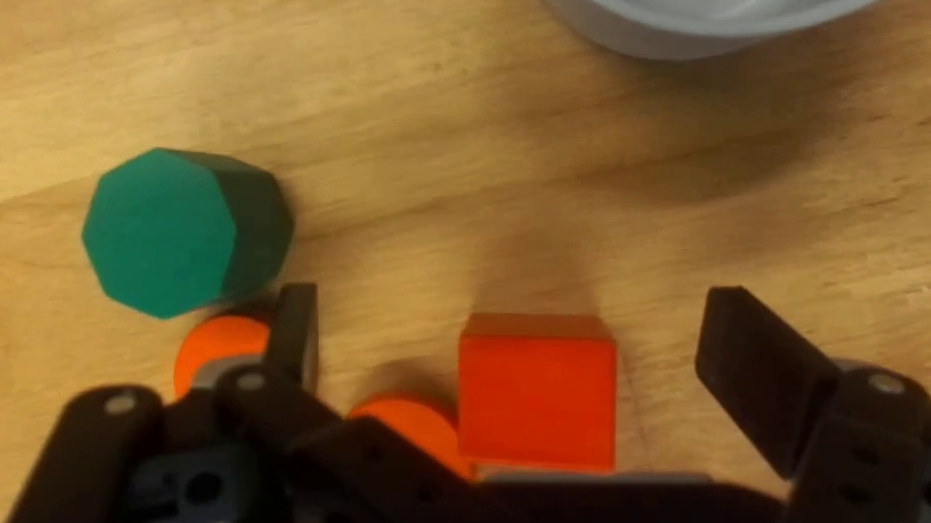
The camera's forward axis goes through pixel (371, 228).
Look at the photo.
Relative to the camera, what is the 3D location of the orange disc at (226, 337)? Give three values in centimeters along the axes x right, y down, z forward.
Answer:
(-3.8, 2.9, 19.4)
